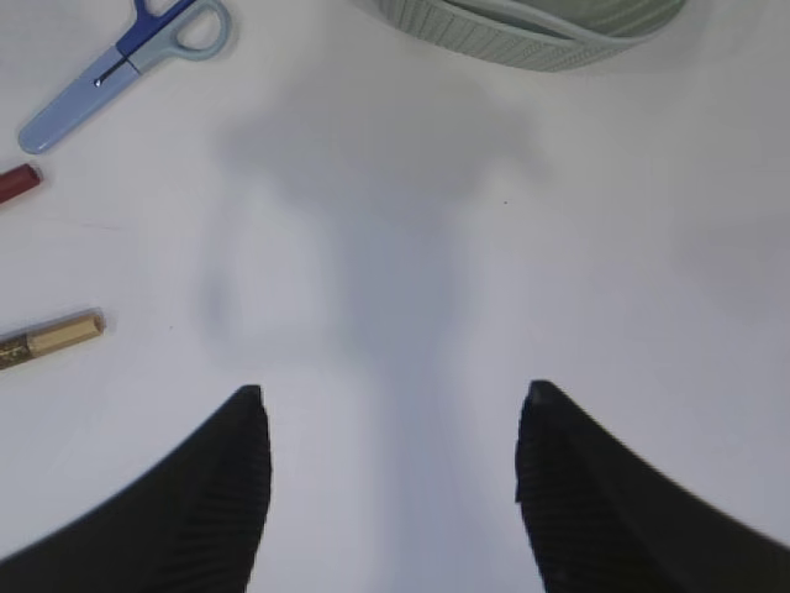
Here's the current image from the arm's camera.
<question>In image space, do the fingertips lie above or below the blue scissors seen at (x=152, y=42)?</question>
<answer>below</answer>
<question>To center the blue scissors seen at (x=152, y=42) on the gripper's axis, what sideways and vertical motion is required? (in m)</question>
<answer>0.117 meters left / 0.052 meters up</answer>
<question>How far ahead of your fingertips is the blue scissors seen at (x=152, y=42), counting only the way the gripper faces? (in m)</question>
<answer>0.234 meters</answer>
